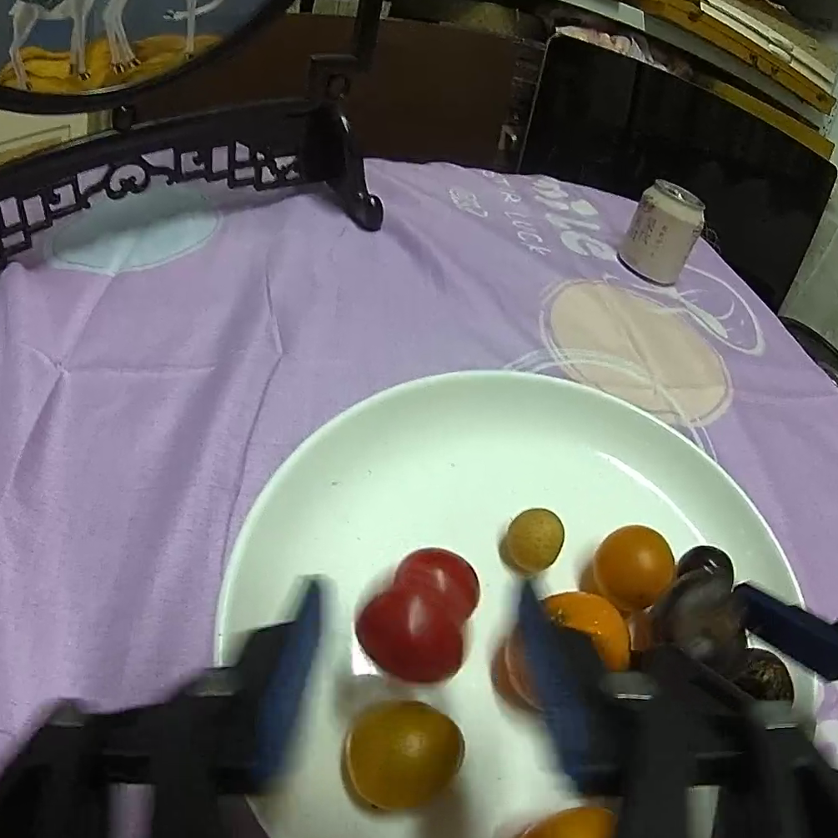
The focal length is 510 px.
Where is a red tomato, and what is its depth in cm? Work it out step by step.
Position in the image: (434, 568)
Endpoints: (406, 558), (478, 601)
Size in pixels = sqrt((478 - 406)^2 + (601 - 558)^2) = 84 px
Real size: about 3.0 cm
Depth = focal length * real size / size in pixels = 510 * 3.0 / 84 = 18.2 cm
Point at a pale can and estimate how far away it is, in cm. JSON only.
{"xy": [665, 229], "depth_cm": 39.1}
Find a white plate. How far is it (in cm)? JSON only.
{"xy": [443, 459], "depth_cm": 23.5}
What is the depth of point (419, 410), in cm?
22.9
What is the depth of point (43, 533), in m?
0.181
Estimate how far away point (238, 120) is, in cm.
32.1
